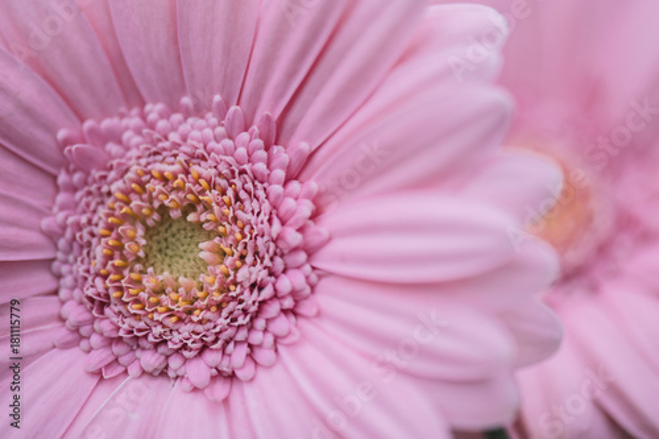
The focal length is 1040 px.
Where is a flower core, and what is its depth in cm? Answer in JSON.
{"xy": [183, 243], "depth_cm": 14.0}
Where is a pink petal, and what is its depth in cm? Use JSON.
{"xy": [410, 143], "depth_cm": 11.3}
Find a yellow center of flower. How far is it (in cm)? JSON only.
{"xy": [175, 248], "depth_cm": 14.0}
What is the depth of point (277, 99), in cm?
12.4
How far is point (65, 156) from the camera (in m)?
0.14
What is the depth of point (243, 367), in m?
0.13
